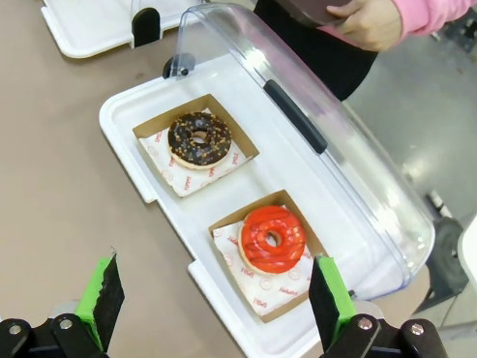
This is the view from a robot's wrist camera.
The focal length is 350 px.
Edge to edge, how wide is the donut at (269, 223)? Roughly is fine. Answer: Around 4 in, I'd say.
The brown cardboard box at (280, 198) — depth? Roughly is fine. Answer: Maybe 19 in.
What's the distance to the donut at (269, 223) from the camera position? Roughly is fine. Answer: Depth: 18 in.
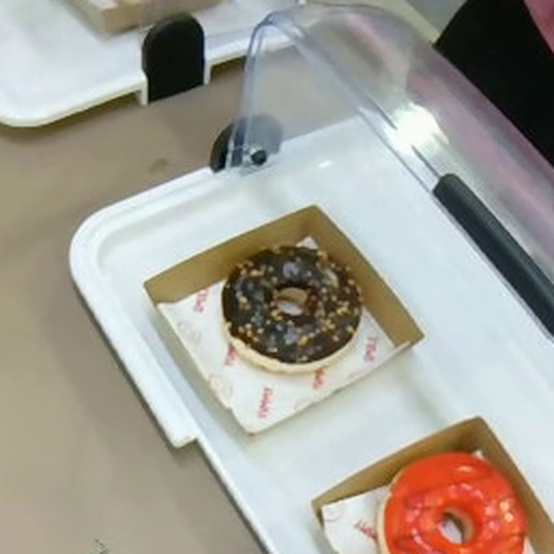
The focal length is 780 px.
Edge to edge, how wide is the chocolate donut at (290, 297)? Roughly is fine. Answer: Around 4 in, I'd say.
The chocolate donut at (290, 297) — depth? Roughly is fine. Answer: Maybe 20 in.
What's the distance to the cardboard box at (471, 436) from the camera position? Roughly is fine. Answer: Depth: 19 in.
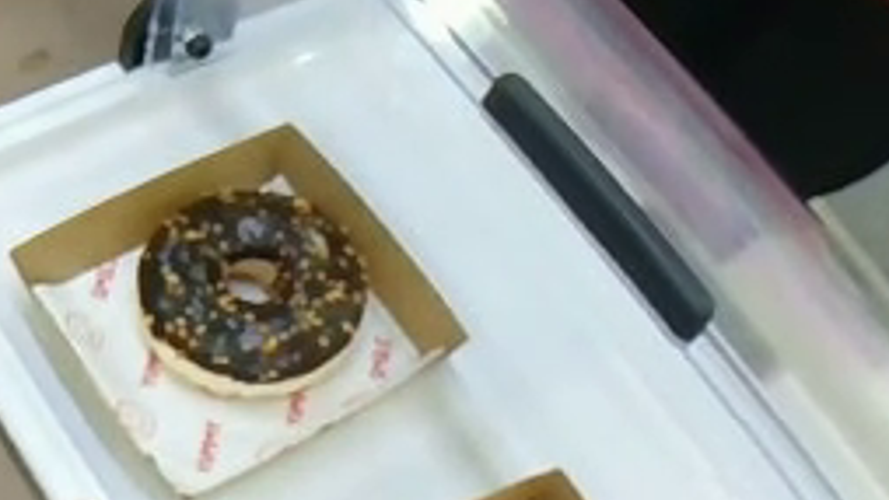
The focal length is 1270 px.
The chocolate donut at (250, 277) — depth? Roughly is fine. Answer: Maybe 20 in.
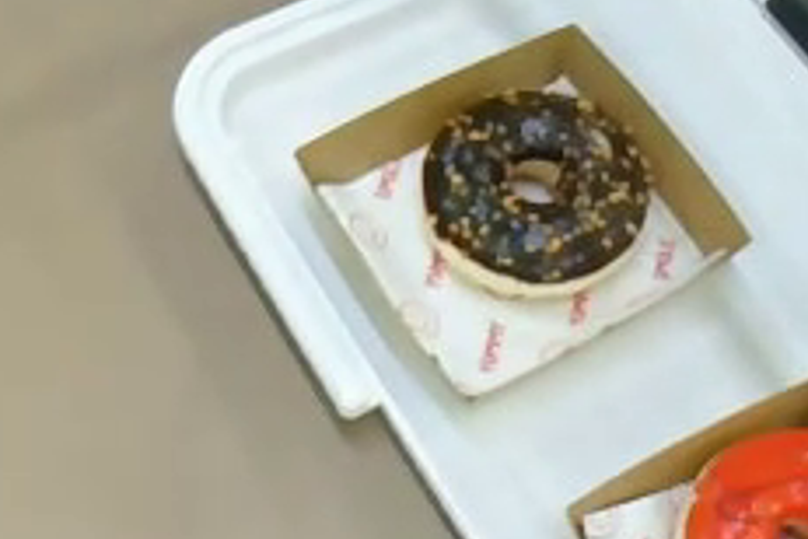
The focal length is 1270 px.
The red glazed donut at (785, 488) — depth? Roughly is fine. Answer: Maybe 18 in.
